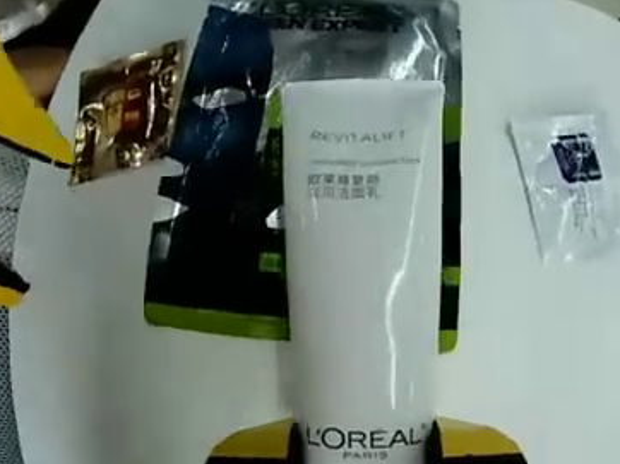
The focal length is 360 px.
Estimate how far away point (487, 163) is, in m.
0.133
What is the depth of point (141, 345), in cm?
12.3
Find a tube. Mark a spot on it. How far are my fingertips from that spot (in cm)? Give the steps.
Where the fingertips would meet: pixel (396, 413), depth ≈ 12.8 cm
Tube: pixel (360, 139), depth ≈ 11.8 cm
Forward = object depth - fingertip depth = 11.8 - 12.8 = -1.0 cm
Right of the fingertips ≈ -1.3 cm
Down from the fingertips ≈ -9.8 cm
Distance = √(forward² + right² + down²) = √((-1.0)² + (-1.3)² + (-9.8)²) = 9.9 cm
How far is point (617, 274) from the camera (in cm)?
13.2
